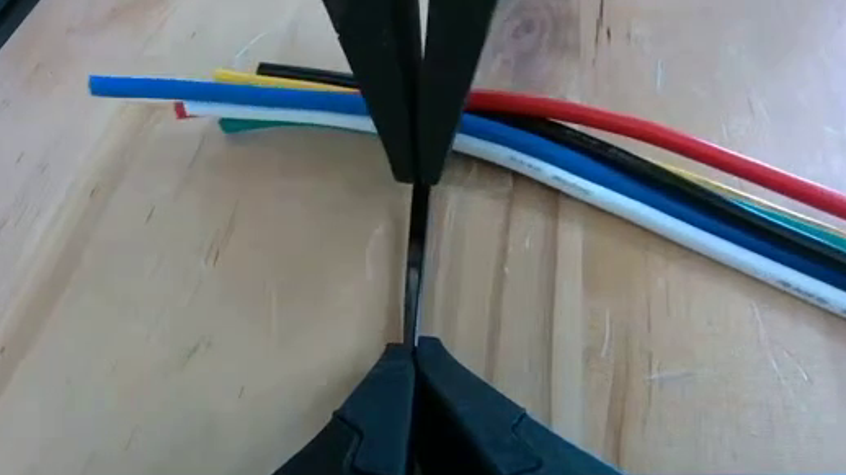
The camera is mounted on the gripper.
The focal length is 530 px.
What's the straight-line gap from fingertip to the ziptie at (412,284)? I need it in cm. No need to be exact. 2
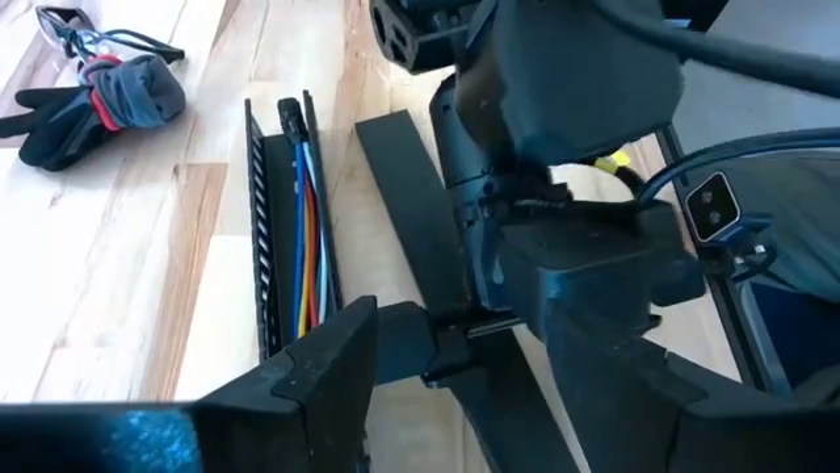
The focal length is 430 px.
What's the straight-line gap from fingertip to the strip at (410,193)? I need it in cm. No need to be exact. 24
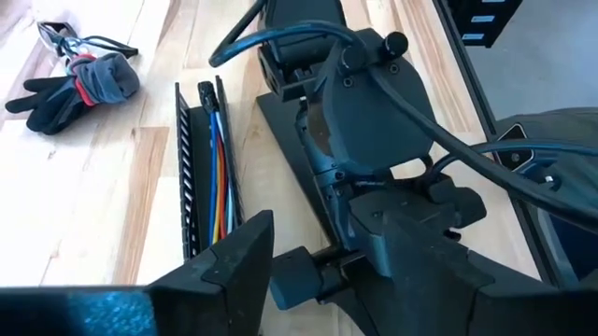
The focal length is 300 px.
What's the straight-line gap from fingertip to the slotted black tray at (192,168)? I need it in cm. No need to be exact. 27
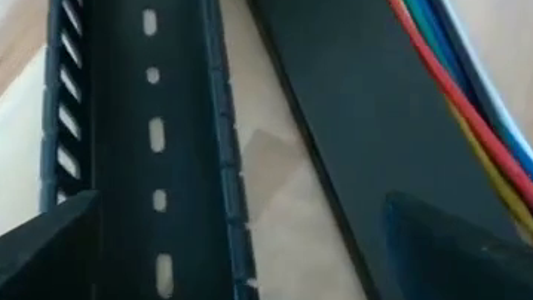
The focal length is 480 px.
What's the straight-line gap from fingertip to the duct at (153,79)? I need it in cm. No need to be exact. 9
